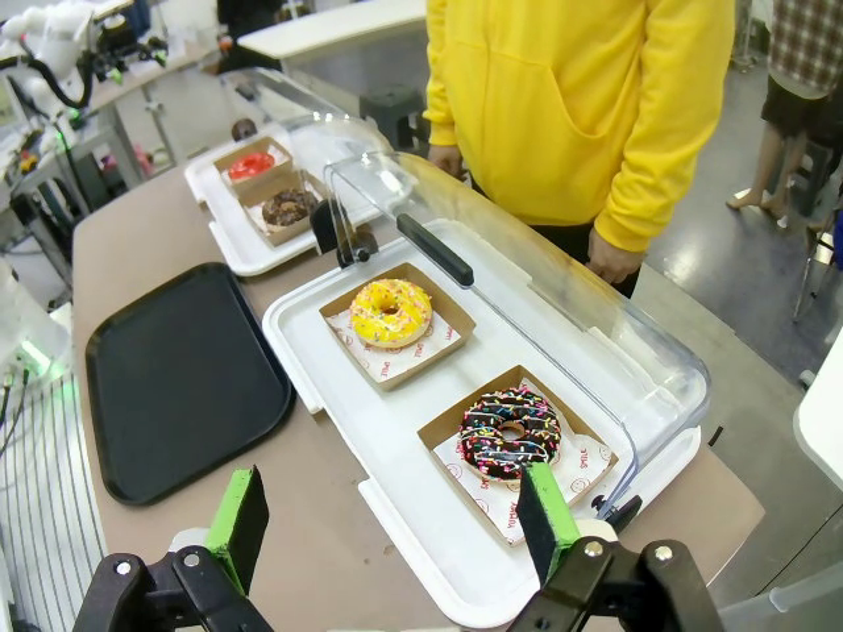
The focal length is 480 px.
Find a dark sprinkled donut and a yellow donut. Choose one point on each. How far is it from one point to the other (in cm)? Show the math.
Dark sprinkled donut: pixel (516, 408), depth ≈ 45.8 cm
Yellow donut: pixel (390, 310), depth ≈ 57.4 cm
Gap across the image ≈ 16.4 cm
Depth gap = 57.4 - 45.8 = 11.6 cm
Distance = √(gap across the image² + depth gap²) = √(16.4² + 11.6²) = 20.1 cm
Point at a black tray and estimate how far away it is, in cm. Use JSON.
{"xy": [189, 385], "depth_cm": 58.3}
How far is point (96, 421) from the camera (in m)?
0.553
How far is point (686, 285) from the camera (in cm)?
165.4
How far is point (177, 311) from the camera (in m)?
0.675
